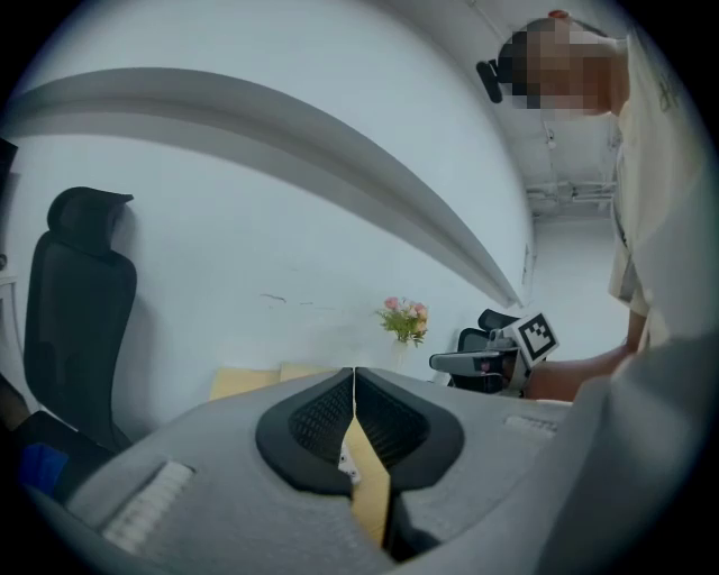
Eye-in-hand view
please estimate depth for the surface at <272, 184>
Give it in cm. ~43.3 cm
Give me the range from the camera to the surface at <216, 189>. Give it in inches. ~13.9 in
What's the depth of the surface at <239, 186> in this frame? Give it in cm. ~38.7 cm
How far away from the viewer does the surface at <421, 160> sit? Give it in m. ~0.499 m
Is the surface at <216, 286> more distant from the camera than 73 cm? no
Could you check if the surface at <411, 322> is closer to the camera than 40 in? yes
